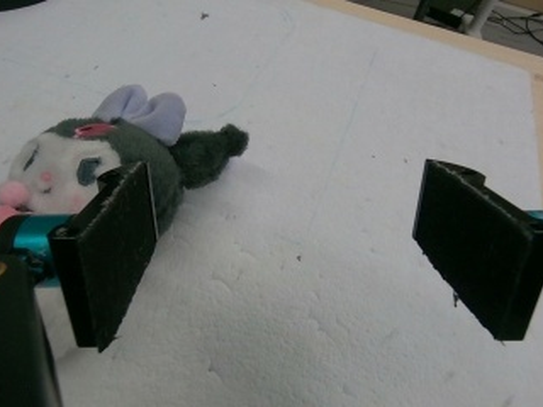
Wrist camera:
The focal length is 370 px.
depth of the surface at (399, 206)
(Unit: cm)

20.5 cm

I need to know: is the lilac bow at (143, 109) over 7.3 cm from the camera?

Yes

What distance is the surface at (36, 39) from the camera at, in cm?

25.9 cm

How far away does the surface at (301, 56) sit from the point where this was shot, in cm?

28.4 cm

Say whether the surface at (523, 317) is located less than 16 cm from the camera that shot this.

Yes

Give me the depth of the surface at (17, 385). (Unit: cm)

4.4 cm

